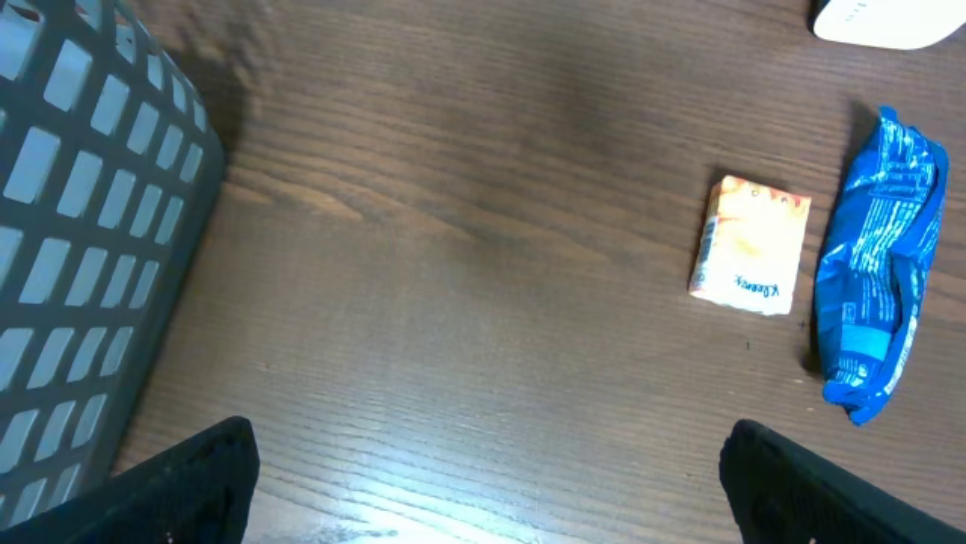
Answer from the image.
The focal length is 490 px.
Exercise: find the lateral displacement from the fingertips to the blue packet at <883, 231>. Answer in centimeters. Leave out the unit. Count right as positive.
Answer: 24.6
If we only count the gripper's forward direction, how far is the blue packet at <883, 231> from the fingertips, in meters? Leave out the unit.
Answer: 0.211
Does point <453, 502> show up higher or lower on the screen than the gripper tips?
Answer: lower
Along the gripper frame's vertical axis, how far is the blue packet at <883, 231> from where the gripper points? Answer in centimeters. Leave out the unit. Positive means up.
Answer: -3.7
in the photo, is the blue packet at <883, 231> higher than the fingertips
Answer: yes
